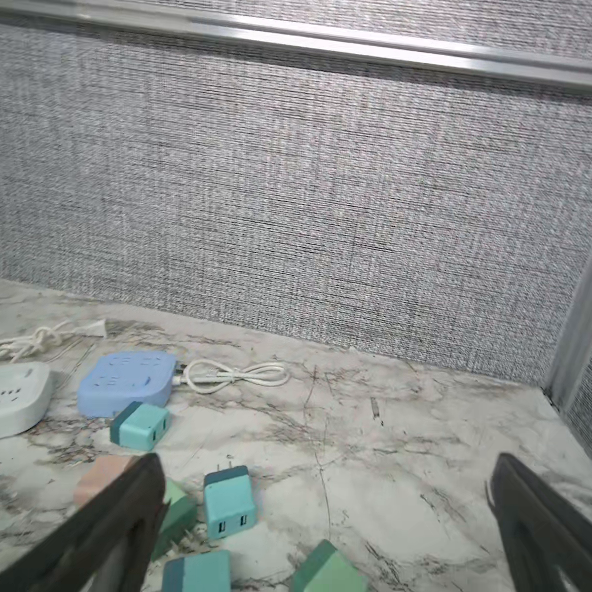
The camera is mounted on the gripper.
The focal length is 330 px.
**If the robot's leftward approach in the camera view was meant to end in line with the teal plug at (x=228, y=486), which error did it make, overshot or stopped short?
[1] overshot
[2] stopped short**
[2]

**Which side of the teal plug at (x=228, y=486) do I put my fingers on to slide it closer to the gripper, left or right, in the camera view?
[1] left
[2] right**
[1]

